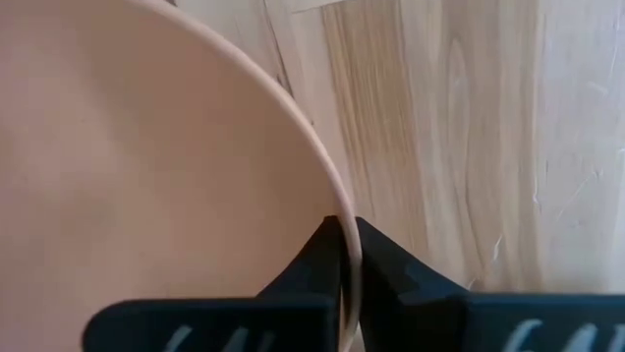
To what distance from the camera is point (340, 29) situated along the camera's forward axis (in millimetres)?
145

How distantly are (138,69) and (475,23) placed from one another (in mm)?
141

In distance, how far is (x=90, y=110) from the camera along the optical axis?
0.124 metres

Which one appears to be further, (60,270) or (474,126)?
(474,126)

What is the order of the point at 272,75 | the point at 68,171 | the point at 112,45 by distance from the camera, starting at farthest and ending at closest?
the point at 272,75 > the point at 68,171 > the point at 112,45

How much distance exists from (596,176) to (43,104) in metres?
0.255

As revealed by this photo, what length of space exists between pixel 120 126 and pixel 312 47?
3.50 inches

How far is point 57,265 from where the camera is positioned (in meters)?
0.134

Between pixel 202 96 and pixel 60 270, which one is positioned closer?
pixel 202 96

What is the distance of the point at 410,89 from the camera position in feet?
0.503

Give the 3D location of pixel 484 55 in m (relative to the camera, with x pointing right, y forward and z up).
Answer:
(0.080, 0.146, 0.056)

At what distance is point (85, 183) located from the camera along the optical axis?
132 mm

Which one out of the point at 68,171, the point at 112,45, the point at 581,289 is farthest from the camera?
the point at 581,289

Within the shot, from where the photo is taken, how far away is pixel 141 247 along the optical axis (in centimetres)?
13.7

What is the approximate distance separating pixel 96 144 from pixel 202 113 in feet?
0.163

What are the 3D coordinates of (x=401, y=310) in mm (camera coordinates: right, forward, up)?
(16, 56, -24)

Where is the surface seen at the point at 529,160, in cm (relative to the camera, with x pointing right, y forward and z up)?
(11.3, 16.3, 0.8)

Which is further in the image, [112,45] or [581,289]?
[581,289]

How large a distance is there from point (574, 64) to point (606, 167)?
59mm

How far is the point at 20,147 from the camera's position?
124 mm

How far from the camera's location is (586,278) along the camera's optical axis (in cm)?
17.8

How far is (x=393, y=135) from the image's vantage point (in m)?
0.162

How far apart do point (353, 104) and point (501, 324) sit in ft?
0.437
